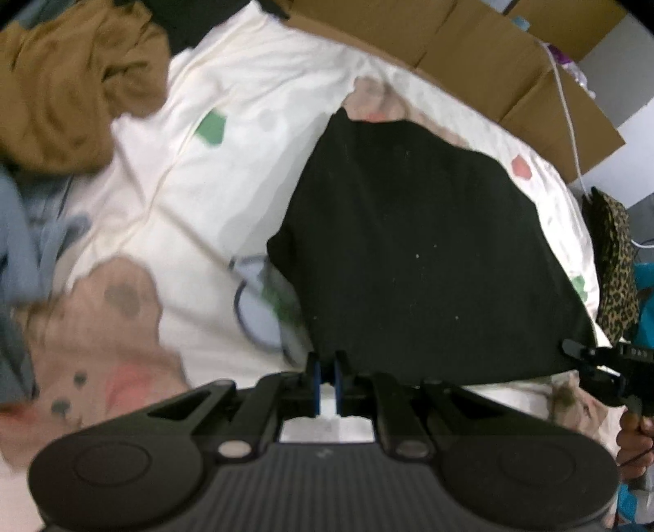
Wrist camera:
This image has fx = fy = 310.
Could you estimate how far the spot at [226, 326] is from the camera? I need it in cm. 20.3 cm.
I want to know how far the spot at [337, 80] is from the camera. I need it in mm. 349 mm.
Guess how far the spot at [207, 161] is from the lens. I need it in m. 0.250 m.
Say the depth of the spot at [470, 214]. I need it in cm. 25.2 cm.
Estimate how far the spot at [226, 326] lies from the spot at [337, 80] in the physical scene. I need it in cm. 35.2 cm.
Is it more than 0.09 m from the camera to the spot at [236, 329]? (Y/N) Y.
